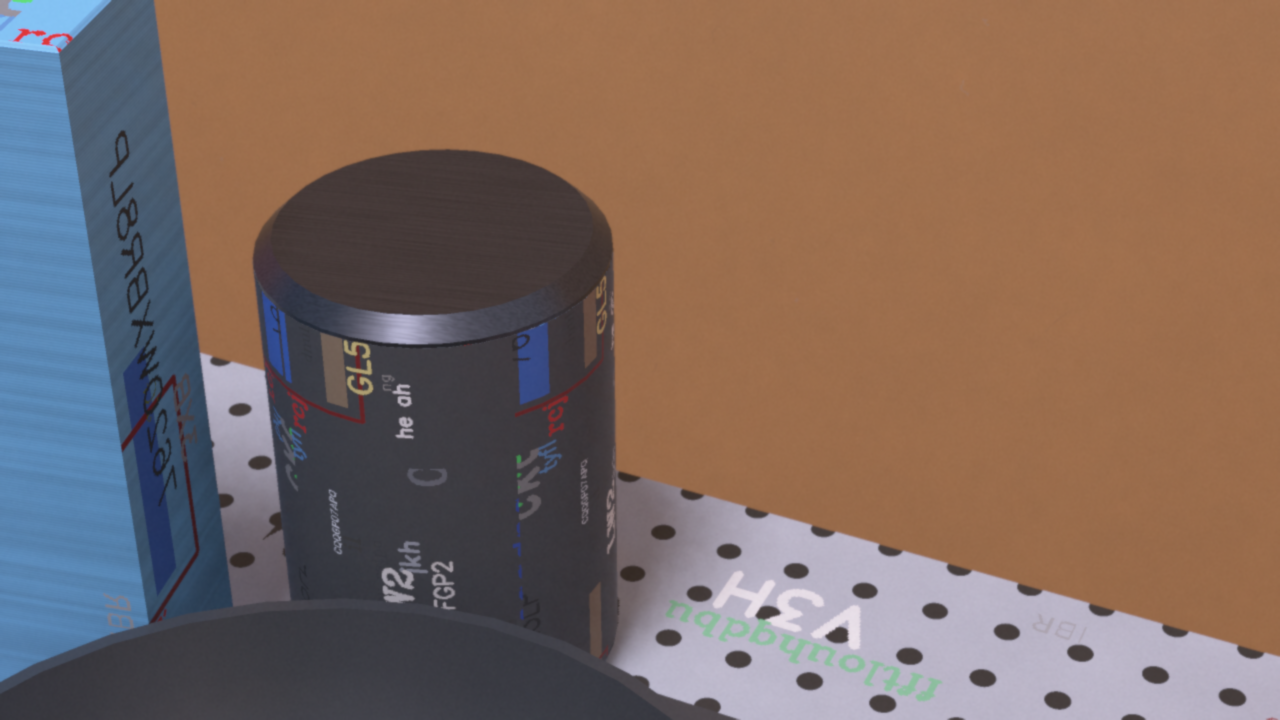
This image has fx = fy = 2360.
Prompt: Assess if point (352, 155) is at a larger distance from the camera than point (101, 540). Reply YES or NO.
Response: YES.

Prompt: Depth to the can at (446, 390), please. In millimetres, please. A rough figure will do.
Response: 463

Prompt: I'd like the distance from the camera to point (109, 447). In millimetres, please. A rough figure will do.
Response: 448

